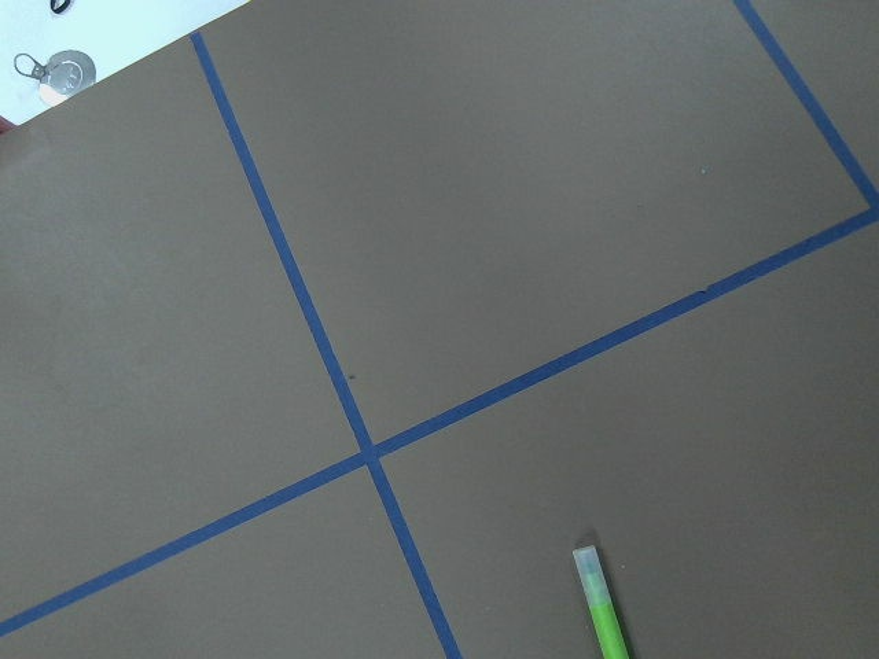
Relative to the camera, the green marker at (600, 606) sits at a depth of 0.418 m.
